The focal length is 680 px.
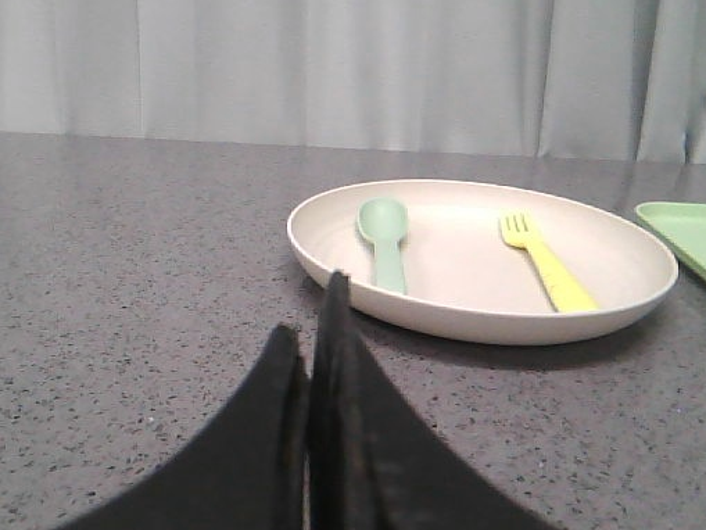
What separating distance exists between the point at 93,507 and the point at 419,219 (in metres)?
0.328

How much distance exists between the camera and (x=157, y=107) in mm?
739

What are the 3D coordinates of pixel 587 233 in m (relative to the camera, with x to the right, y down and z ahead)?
(0.161, -0.022, 0.477)

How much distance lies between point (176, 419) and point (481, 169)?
492 millimetres

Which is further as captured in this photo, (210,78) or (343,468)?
(210,78)

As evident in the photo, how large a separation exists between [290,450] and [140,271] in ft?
1.149

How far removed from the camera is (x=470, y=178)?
26.27 inches

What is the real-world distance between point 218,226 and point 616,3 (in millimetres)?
492

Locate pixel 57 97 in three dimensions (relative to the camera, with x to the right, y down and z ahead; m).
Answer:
(-0.327, -0.185, 0.733)

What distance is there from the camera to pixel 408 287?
40.7cm

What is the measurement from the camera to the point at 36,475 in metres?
0.246

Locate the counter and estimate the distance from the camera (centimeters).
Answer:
(88, 337), 33.7 centimeters

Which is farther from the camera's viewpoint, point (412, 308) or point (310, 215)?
point (310, 215)

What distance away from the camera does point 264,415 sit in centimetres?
8.7

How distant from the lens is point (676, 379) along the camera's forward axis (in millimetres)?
337

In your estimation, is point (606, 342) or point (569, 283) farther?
point (569, 283)

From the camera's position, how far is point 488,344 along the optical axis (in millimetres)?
358

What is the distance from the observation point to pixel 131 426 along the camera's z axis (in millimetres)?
274
